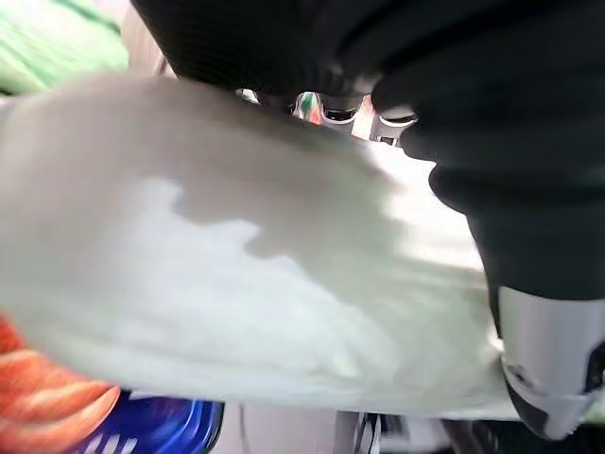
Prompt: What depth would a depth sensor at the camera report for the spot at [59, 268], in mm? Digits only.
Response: 70

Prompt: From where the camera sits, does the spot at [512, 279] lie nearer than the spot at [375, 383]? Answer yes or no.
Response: Yes.

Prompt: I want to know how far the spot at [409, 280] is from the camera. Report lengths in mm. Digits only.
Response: 72

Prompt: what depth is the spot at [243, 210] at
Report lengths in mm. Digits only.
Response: 73

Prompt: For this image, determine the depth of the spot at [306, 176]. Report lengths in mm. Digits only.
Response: 77

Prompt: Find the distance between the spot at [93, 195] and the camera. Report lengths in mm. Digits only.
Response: 67

